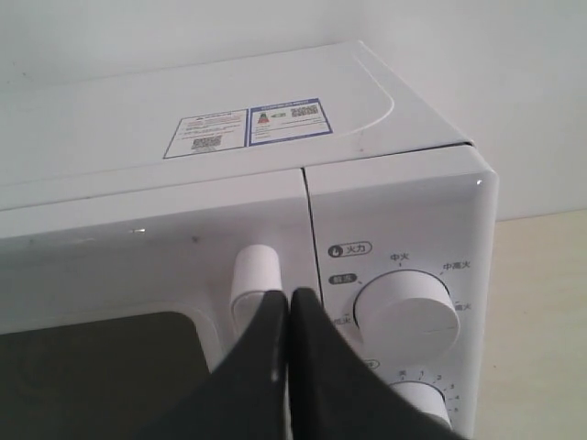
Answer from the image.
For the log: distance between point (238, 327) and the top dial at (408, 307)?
75 mm
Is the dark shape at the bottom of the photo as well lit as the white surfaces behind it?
No, it is almost black with little visible detail, while the white surfaces are brightly lit.
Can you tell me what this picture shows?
It shows the front and top of a white microwave oven with a dark door window, a handle, round dials and stickers on top, with a dark gripper in the foreground.
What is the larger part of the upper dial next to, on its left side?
A door handle
